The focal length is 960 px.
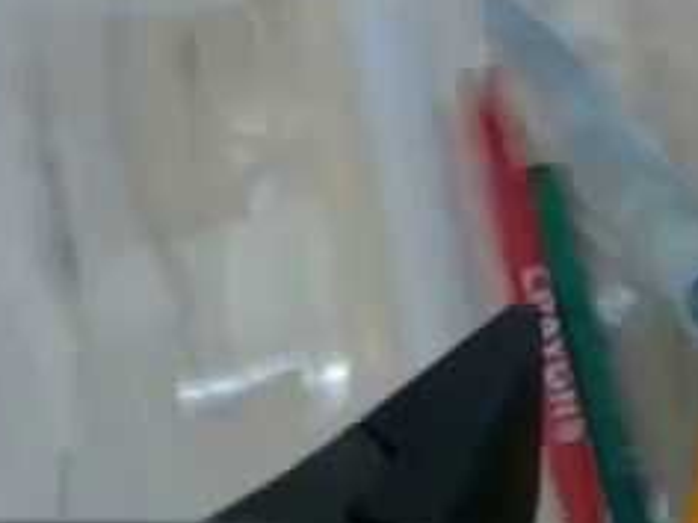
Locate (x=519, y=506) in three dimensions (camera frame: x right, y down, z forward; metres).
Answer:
(0.016, 0.023, 0.089)

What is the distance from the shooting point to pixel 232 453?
0.21m

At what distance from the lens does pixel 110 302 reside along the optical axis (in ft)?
0.73

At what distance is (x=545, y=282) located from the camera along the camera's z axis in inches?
7.21

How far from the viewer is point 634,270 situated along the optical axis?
0.18 m

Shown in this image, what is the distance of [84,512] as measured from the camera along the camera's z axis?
221mm

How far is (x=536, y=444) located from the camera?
96 mm

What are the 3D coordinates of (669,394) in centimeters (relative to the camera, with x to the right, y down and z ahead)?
(6.0, 2.6, 17.5)

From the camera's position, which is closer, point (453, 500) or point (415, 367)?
point (453, 500)

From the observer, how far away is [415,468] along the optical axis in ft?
0.23

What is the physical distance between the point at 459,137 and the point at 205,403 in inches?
2.99

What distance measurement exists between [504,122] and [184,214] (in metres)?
0.07

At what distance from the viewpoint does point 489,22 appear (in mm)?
192

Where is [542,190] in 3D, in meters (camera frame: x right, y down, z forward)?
(0.038, -0.014, 0.185)

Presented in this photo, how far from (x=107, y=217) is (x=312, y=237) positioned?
0.05 m

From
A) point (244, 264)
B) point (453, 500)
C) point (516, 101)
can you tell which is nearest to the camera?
point (453, 500)

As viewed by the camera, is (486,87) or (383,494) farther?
(486,87)

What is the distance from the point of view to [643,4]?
181 mm

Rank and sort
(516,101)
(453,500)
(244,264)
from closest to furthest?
(453,500) → (516,101) → (244,264)

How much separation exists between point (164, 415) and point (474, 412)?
147 millimetres

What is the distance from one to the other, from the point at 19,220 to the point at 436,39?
10.1cm

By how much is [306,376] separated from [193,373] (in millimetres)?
25

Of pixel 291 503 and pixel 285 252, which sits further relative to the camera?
pixel 285 252
